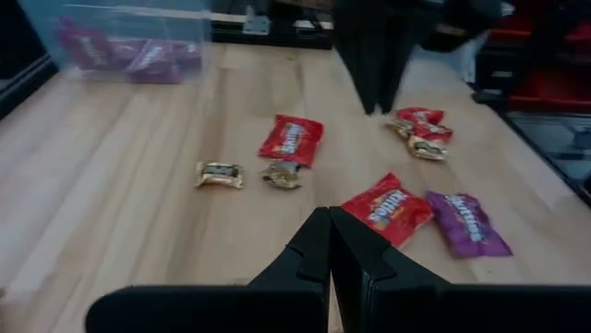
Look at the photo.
**distance gripper fingertips→the purple packet at column 475, row 240?
1. 26.0 cm
2. 49.4 cm**
1.

**How far forward must the end effector still travel before its fingertips draw even with the red packet at column 290, row 144?
1. 17.5 cm
2. 26.6 cm
3. 7.6 cm
4. 11.6 cm**
2.

**Lateral offset, tool tip to the red packet at column 290, row 144?**
2.0 cm to the left

